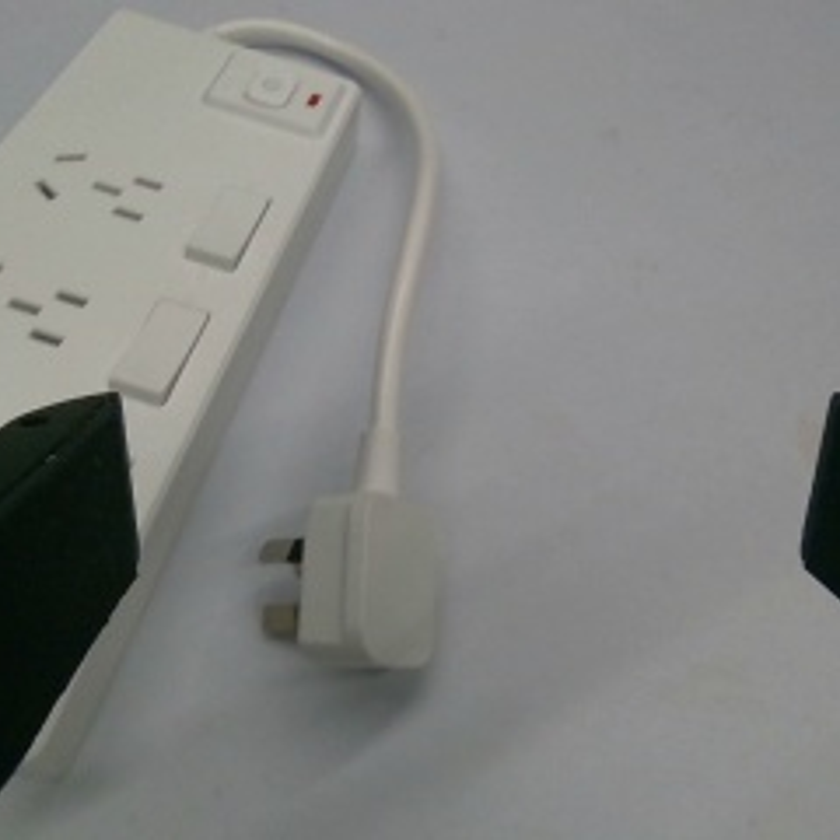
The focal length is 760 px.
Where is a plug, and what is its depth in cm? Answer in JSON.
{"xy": [365, 558], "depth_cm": 15.5}
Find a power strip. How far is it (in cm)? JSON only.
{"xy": [92, 278], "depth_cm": 19.3}
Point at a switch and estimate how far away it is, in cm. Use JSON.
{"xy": [145, 376], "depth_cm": 17.8}
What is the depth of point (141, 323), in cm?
18.8
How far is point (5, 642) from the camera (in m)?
0.071
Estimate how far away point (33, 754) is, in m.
0.141
